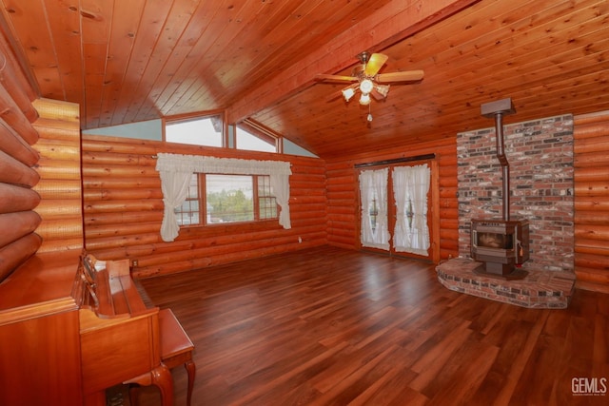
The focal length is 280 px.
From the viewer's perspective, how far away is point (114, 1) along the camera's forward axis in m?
1.84

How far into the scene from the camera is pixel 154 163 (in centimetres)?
546

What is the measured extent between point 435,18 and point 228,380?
367cm

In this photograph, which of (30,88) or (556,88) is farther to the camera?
(556,88)

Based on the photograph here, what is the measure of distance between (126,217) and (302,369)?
4.44 meters

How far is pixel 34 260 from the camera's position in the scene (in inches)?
97.4

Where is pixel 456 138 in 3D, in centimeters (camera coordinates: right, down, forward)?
(308, -131, 560)

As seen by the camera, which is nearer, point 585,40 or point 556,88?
point 585,40

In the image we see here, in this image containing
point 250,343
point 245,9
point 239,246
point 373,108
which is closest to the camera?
point 245,9

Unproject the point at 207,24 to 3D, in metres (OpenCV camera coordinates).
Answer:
(-0.86, -1.60, 2.47)

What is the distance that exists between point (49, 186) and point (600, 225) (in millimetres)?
7352

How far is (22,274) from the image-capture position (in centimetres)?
192

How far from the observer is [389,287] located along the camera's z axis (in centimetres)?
451

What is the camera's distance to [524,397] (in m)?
2.06

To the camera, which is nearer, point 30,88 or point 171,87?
point 30,88

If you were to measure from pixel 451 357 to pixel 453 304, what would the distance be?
139 centimetres

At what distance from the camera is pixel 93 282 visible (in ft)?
6.84

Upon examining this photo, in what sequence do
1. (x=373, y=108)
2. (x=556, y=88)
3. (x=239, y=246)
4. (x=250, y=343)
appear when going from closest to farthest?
(x=250, y=343) < (x=556, y=88) < (x=373, y=108) < (x=239, y=246)

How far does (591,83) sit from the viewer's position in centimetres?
355

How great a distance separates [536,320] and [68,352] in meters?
4.39

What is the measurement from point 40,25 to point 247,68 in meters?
2.35

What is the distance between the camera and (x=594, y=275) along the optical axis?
418 cm

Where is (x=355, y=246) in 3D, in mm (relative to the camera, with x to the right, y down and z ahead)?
(1404, 1207, 7625)
